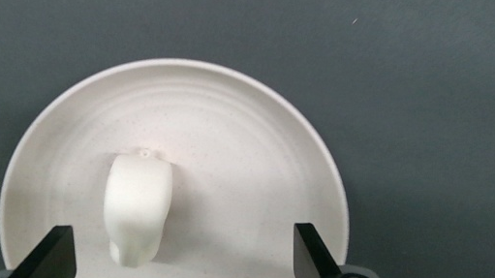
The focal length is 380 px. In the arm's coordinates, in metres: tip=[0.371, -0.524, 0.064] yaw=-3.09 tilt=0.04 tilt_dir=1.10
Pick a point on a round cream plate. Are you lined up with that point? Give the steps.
Round cream plate: at (245, 151)
Spot straight below the gripper: (195, 194)
Error right in the picture ≈ 0.031 m
Error up in the picture ≈ 0.027 m
Picture right, in the arm's axes = (cos(yaw), sin(yaw)) = (cos(-3.09), sin(-3.09)) = (-0.999, -0.052)
Picture up, in the arm's axes = (-sin(yaw), cos(yaw)) = (0.052, -0.999)
Move = error right * picture right + error up * picture up = 0.031 * (-0.999, -0.052) + 0.027 * (0.052, -0.999) = (-0.030, -0.029) m
Goal = tip + move = (0.371, -0.524) + (-0.030, -0.029) = (0.341, -0.553) m
Length of the move = sqrt((-0.030)^2 + (-0.029)^2) = 0.042 m
Lined up (within 0.02 m)? 0.042 >= 0.02, so no
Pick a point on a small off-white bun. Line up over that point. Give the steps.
Small off-white bun: at (139, 205)
Spot straight below the gripper: (195, 194)
Error right in the picture ≈ -0.028 m
Error up in the picture ≈ 0.002 m
Picture right, in the arm's axes = (cos(yaw), sin(yaw)) = (cos(-3.09), sin(-3.09)) = (-0.999, -0.052)
Picture up, in the arm's axes = (-sin(yaw), cos(yaw)) = (0.052, -0.999)
Move = error right * picture right + error up * picture up = -0.028 * (-0.999, -0.052) + 0.002 * (0.052, -0.999) = (0.028, -0.001) m
Goal = tip + move = (0.371, -0.524) + (0.028, -0.001) = (0.399, -0.525) m
Length of the move = sqrt(0.028^2 + (-0.001)^2) = 0.028 m
Already lined up (within 0.02 m)? 0.028 >= 0.02, so no
